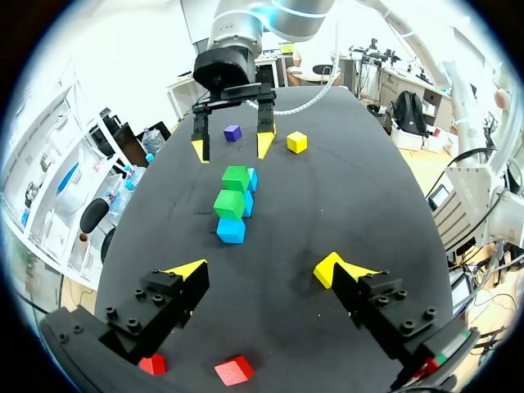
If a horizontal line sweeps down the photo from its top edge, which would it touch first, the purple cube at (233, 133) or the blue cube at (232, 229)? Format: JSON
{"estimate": "the purple cube"}
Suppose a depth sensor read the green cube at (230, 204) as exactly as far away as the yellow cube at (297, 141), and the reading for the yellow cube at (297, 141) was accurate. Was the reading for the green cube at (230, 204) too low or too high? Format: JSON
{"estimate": "too high"}
